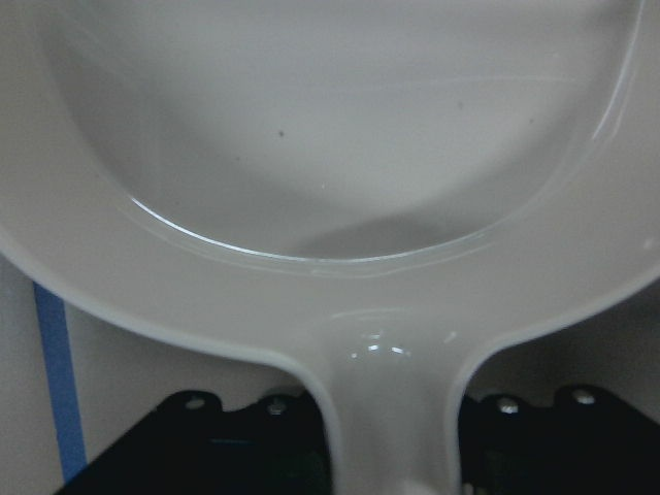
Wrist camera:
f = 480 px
Operator: Guess how far pixel (171, 417) is from the lens.
Robot: Looking through the camera, pixel (171, 417) is about 9.6 centimeters away.
Operator: Tell me if pixel (175, 335) is beyond 6.6 centimeters from the camera. Return a boolean.
Robot: True
Operator: how far away is pixel (164, 144) from the camera in this shot
Robot: The depth of pixel (164, 144) is 15.7 centimeters.
Operator: distance camera pixel (252, 201)
Robot: Pixel (252, 201) sits 16.2 centimeters from the camera.
Operator: Distance from camera to pixel (496, 278): does it exceed 7 centimeters? Return a boolean.
Robot: True
